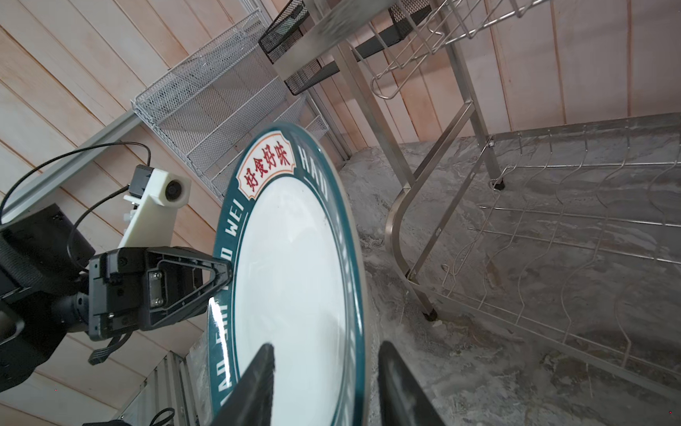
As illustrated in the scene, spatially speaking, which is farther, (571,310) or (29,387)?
(29,387)

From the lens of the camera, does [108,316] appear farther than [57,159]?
No

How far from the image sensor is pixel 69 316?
219 millimetres

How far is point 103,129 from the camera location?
0.517 m

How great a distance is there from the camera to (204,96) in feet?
1.890

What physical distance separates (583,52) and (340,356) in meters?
0.514

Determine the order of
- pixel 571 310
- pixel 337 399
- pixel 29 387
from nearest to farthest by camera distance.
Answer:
pixel 337 399, pixel 571 310, pixel 29 387

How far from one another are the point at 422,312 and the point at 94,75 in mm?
758

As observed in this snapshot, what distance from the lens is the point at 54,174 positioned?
0.483 metres

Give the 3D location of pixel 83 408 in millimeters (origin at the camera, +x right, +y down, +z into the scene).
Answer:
(-583, 413, 572)

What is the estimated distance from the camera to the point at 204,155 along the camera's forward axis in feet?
1.933

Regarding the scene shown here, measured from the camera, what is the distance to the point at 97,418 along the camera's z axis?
58.9 cm

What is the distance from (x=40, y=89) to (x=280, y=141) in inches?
25.99

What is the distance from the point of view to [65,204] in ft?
1.681

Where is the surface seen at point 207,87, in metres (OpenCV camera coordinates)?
(-0.302, -0.266, 0.575)

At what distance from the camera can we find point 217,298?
8.98 inches

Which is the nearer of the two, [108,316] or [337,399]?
[337,399]

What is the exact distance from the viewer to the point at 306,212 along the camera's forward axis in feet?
0.533

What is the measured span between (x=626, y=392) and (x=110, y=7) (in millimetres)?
946

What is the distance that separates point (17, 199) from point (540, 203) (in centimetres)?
88.4

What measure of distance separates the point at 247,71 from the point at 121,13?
0.891 feet

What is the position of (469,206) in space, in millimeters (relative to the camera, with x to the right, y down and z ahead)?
(214, -10, 450)

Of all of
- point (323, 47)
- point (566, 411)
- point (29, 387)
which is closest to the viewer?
point (323, 47)
